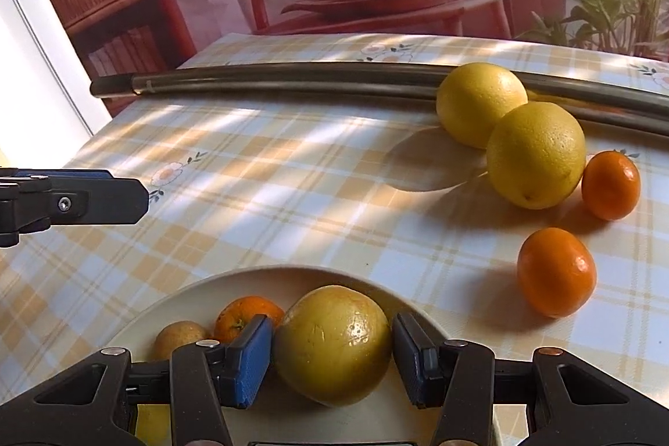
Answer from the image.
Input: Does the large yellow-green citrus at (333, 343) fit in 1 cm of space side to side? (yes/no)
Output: no
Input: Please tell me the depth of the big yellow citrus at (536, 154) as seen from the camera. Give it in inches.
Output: 7.5 in
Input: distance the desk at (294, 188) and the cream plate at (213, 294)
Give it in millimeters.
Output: 104 mm
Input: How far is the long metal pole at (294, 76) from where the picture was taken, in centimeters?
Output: 36.4 cm
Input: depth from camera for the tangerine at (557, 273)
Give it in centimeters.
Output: 16.1 cm
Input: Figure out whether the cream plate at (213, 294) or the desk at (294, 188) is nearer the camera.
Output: the cream plate
